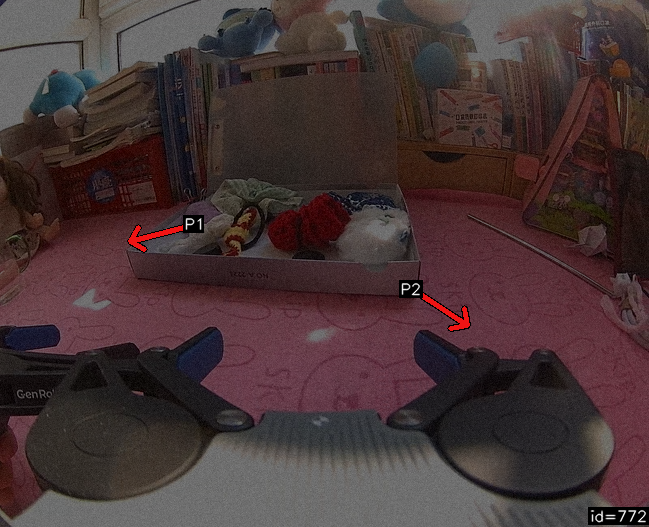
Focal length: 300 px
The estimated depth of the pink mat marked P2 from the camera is 21.4 cm.
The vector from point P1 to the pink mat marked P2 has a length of 44.5 cm.
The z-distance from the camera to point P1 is 39.0 cm.
